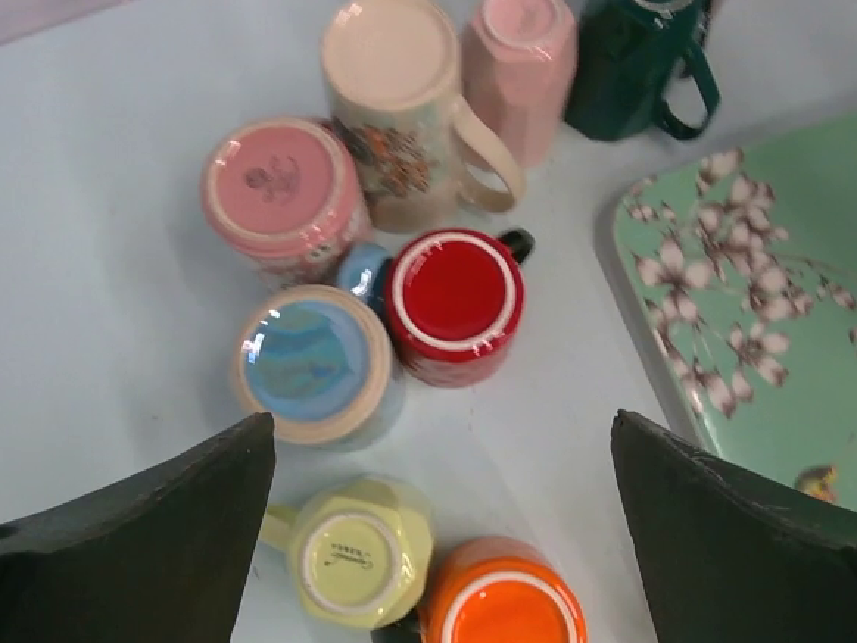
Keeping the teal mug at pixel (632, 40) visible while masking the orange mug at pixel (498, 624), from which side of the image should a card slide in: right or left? Left
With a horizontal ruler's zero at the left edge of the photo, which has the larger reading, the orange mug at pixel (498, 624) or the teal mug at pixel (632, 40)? The teal mug
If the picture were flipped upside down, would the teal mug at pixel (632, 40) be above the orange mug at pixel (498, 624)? No
